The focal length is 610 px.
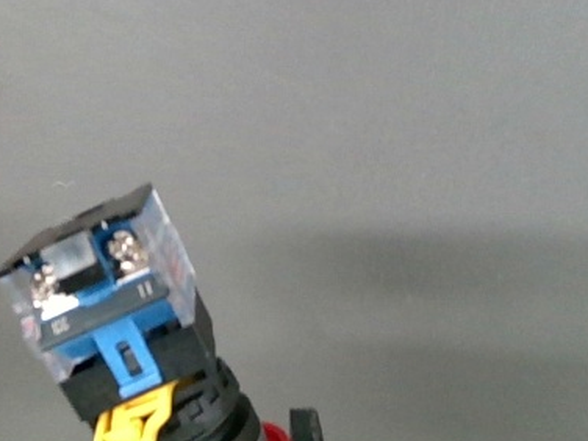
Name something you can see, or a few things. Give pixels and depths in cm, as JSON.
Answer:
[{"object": "red button", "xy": [121, 315], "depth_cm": 11.1}]

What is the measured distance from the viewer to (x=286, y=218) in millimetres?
297

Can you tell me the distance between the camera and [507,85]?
0.932 ft

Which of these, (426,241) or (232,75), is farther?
(426,241)

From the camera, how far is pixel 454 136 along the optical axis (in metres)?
0.289

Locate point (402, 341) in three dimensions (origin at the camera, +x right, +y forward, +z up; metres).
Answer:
(0.055, 0.313, -0.062)

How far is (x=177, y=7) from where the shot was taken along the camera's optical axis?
0.273 m

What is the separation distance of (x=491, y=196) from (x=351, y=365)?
110mm

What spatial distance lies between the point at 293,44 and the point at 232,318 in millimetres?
137

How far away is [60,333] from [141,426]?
0.025 m

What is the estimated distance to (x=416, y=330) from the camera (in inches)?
12.28

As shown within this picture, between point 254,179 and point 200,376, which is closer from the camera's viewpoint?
point 200,376

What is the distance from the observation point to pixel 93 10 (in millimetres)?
272

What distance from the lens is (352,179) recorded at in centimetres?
29.3

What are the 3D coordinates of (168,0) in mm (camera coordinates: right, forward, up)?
(-57, 272, 99)

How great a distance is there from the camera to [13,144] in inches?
11.20

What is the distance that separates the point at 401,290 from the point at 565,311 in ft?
0.275
